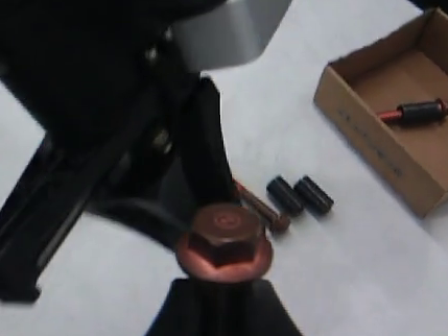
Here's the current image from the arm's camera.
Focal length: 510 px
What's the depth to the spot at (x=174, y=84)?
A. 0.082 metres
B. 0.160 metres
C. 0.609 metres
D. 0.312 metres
B.
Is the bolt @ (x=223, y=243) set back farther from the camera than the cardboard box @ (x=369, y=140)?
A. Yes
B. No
B.
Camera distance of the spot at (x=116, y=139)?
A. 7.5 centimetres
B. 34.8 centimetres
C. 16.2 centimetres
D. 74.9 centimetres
C.
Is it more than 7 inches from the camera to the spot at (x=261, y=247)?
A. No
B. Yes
A.
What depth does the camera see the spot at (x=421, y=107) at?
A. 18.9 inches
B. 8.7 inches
A.
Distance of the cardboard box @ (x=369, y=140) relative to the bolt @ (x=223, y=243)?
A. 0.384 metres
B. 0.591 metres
A.
